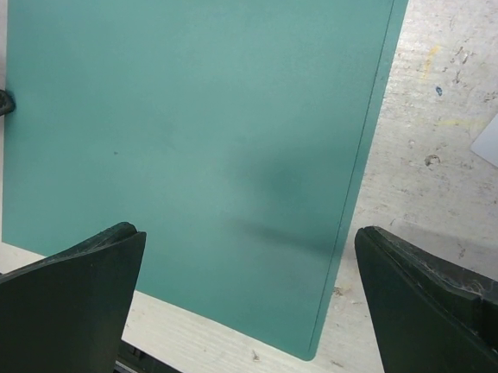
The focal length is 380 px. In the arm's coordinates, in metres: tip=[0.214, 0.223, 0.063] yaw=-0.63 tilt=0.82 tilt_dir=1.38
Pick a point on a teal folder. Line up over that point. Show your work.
Teal folder: at (195, 85)
Where the gripper would land: (293, 204)
Error right in the picture ≈ -0.060 m
Error up in the picture ≈ 0.064 m
Picture right, in the arm's axes = (cos(yaw), sin(yaw)) = (cos(-0.63), sin(-0.63)) = (0.808, -0.589)
Picture up, in the arm's axes = (-sin(yaw), cos(yaw)) = (0.589, 0.808)
Move = error right × picture right + error up × picture up = -0.060 × (0.808, -0.589) + 0.064 × (0.589, 0.808) = (-0.011, 0.087) m
Goal = tip + move = (0.214, 0.223) + (-0.011, 0.087) = (0.203, 0.310) m
Length of the move = √((-0.011)² + 0.087²) = 0.088 m
Lined up before moving (within 0.02 m)? 0.088 ≥ 0.02, so no
